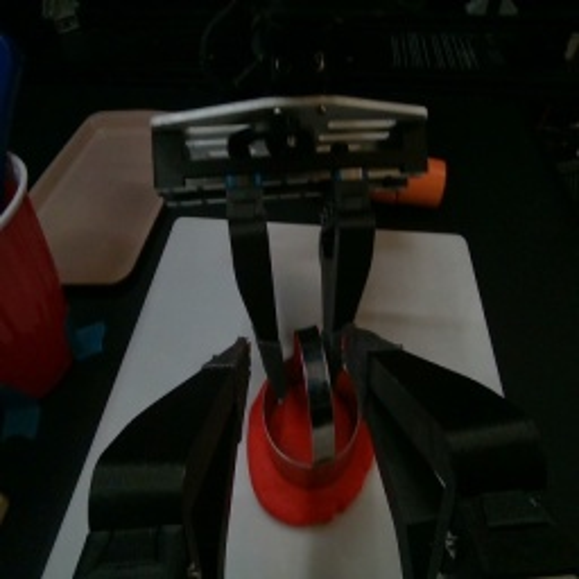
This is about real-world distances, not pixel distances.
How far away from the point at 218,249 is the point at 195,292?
38 mm

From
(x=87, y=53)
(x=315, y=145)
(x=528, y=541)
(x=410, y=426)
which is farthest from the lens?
(x=87, y=53)

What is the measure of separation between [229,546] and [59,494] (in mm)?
105

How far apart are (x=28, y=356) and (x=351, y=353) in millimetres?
199

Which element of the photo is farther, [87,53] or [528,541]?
[87,53]

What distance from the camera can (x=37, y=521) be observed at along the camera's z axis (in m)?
0.197

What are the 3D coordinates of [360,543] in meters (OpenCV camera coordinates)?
(0.037, 0.099, 0.182)

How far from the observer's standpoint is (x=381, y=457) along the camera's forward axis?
0.113 metres

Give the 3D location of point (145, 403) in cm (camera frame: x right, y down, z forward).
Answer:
(-9.4, 5.6, 23.0)

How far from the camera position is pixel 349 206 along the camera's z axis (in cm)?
16.7

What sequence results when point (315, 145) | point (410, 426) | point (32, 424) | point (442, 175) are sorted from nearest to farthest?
point (410, 426) → point (315, 145) → point (32, 424) → point (442, 175)

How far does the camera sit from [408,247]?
0.290 meters

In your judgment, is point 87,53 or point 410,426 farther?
point 87,53

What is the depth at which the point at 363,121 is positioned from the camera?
0.519ft

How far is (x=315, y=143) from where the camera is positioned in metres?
0.160

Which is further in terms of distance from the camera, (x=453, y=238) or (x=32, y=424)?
(x=453, y=238)

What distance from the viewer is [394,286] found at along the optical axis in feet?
0.887

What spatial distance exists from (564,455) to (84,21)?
74.6 cm

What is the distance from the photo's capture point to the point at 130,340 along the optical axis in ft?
0.847

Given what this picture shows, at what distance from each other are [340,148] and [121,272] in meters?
0.204

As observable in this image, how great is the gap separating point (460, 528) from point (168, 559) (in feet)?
0.187

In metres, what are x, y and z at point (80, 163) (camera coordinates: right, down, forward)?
(-0.228, -0.103, 0.382)

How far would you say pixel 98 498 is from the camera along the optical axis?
0.069 metres
